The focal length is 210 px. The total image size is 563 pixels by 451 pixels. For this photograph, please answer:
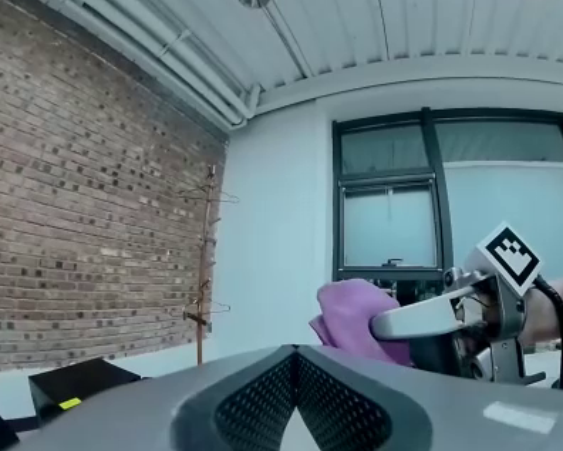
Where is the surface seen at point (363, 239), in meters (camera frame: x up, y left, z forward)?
(-0.118, -0.706, 1.780)

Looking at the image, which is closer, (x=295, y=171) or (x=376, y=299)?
(x=376, y=299)

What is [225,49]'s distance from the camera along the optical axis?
1.63m

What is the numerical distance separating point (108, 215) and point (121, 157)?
1.381ft

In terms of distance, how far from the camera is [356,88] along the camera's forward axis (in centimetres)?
173.9

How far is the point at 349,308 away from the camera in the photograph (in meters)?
0.21

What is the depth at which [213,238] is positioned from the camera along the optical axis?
2117 mm

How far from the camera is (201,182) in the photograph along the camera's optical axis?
6.566 feet

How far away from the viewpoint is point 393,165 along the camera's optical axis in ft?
5.97

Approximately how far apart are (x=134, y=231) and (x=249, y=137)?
1482 mm

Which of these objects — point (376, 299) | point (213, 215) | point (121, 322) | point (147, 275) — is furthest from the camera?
point (213, 215)

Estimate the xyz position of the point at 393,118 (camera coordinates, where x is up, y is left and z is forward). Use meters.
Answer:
(1.066, -1.077, 1.863)

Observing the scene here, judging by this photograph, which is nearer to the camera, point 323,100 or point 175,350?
point 175,350

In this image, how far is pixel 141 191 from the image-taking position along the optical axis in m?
1.46

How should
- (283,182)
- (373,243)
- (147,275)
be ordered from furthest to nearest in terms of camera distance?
(283,182), (373,243), (147,275)

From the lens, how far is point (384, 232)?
1712 mm

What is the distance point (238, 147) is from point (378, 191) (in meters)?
1.53

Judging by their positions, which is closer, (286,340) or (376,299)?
(376,299)

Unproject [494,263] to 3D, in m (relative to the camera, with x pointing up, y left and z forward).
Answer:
(-0.034, -0.204, 0.152)

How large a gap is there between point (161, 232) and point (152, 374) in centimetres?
112.4

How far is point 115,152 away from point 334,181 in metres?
1.75

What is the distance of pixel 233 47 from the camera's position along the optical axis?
5.341 ft

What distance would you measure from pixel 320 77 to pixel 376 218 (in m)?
1.45
